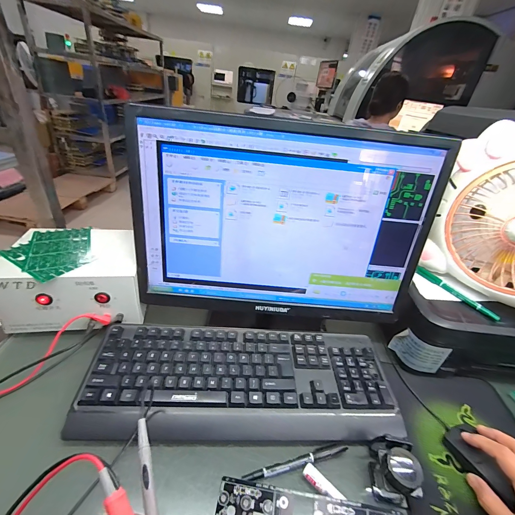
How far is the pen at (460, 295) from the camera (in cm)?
45.7
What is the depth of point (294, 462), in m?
0.326
